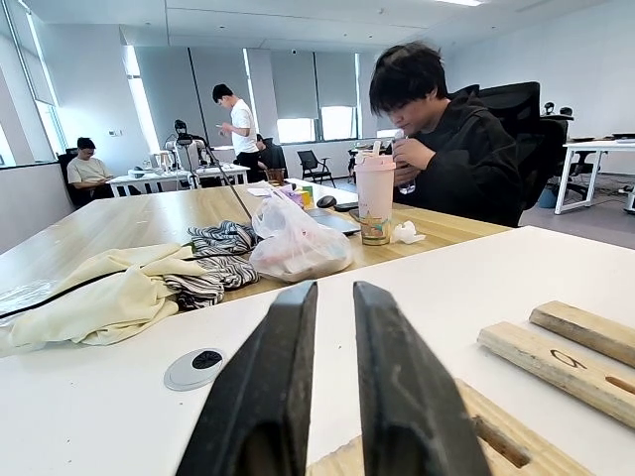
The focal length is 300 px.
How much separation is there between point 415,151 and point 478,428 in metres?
0.795

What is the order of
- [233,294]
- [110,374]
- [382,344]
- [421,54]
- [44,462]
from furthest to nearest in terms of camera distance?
[421,54] → [233,294] → [110,374] → [44,462] → [382,344]

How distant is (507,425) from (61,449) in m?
0.319

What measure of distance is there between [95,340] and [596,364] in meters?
0.489

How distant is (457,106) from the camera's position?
2.922 feet

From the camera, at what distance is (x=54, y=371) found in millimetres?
306

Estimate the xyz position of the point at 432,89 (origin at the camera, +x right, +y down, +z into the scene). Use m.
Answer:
(0.301, -0.487, 0.858)

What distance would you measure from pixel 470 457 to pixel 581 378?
255 mm

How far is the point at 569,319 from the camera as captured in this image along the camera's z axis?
29.9 cm

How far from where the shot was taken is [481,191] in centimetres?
82.8

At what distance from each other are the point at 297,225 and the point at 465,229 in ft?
1.292

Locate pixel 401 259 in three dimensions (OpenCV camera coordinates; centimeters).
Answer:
(12.6, -0.2, 50.3)

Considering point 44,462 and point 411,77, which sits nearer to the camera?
point 44,462

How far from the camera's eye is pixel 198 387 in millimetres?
273

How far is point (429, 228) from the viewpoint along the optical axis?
27.22 inches

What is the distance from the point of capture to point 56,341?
34.5 centimetres

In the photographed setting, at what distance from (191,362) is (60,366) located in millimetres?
142

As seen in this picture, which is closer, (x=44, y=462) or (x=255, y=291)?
(x=44, y=462)

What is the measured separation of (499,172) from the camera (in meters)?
0.808

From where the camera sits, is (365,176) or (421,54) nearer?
(365,176)

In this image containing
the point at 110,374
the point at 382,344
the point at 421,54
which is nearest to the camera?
the point at 382,344

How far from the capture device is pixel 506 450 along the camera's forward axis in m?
0.181

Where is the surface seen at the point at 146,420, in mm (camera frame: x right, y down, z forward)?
(-146, 130, 244)
